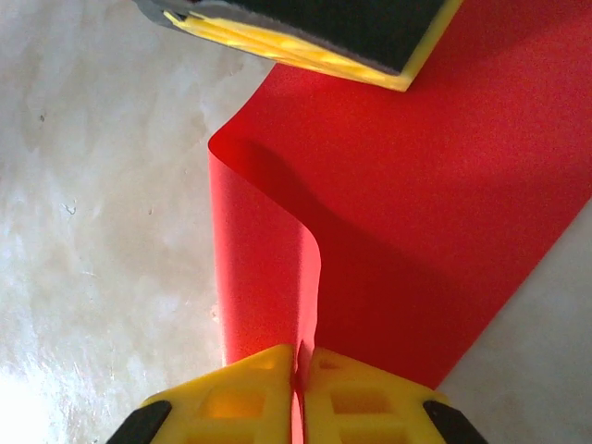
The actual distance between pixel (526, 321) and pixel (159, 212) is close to 121 mm.
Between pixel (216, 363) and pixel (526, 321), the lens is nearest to pixel (526, 321).
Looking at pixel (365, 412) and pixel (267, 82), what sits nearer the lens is pixel (365, 412).
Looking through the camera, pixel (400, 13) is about 60 mm away.
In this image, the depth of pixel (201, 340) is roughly 121 mm.
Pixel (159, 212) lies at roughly 137 mm from the camera.
